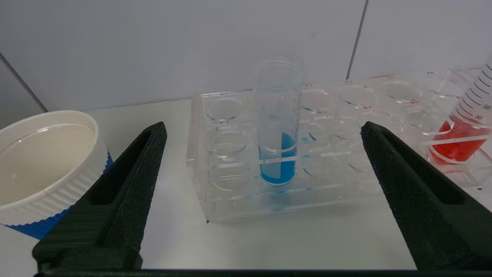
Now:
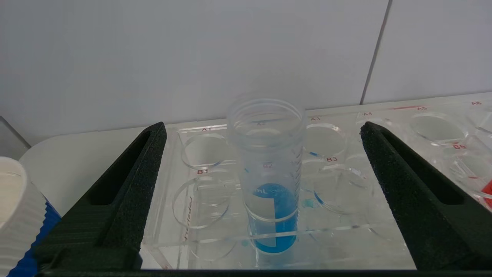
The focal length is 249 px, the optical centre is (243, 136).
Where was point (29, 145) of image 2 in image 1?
hidden
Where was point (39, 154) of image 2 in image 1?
hidden
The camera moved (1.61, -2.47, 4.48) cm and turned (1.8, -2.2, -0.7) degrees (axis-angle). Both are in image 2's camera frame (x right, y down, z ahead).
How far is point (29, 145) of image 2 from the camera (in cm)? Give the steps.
Same point in image 1: hidden, so can't triangulate
Depth ≈ 31.5 cm
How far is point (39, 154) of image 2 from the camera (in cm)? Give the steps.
Same point in image 1: hidden, so can't triangulate
Depth ≈ 28.5 cm
